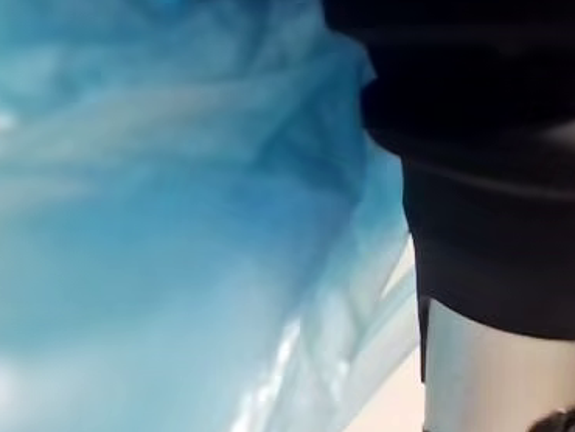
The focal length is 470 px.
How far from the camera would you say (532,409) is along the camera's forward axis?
0.158 metres

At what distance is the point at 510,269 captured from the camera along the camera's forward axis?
13.0cm

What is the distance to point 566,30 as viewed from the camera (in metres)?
0.094

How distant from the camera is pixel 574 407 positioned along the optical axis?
0.161m

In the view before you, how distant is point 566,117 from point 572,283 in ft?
0.162

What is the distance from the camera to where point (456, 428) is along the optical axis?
0.155 meters

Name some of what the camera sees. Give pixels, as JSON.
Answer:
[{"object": "blue bag", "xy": [36, 195]}]

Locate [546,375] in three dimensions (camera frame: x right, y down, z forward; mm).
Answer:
(85, 52, 154)

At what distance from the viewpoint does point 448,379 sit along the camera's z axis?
15.9 cm

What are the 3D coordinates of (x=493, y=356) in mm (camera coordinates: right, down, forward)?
(68, 46, 154)

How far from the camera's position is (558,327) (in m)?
0.138

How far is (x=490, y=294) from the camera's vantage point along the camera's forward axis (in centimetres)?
13.9
